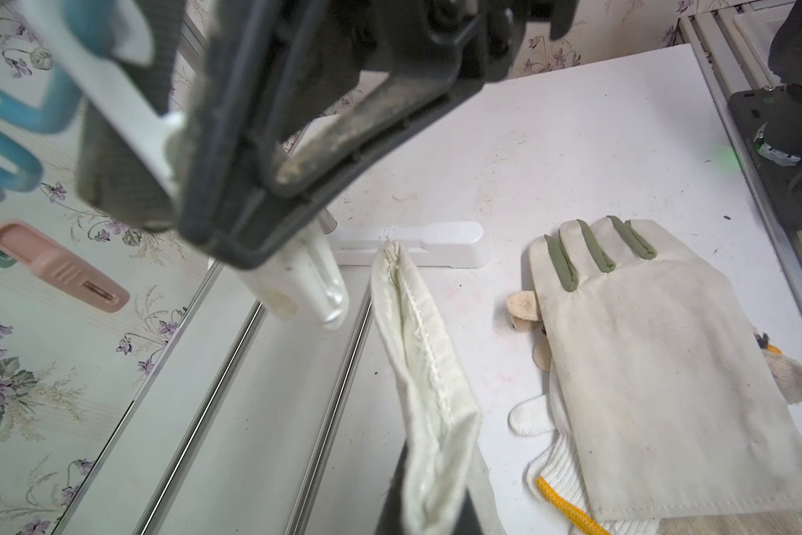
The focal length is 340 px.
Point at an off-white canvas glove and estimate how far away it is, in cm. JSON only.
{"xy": [689, 443], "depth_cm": 22.3}
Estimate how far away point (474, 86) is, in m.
0.09
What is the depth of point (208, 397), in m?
0.40
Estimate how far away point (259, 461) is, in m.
0.35
